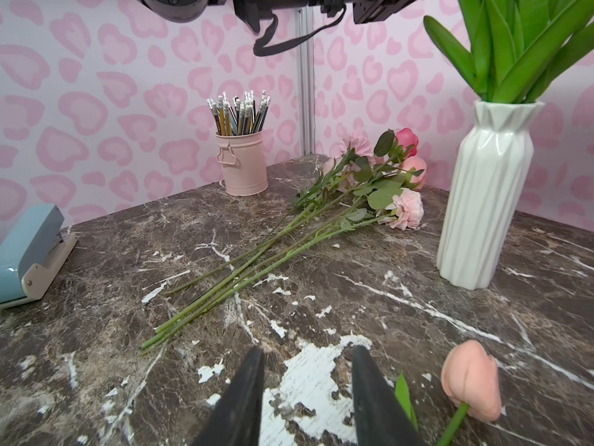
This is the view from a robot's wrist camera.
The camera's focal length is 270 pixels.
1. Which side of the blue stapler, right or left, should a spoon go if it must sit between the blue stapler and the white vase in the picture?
right
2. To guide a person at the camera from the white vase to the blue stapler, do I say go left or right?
left
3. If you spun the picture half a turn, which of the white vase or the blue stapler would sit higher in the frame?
the blue stapler
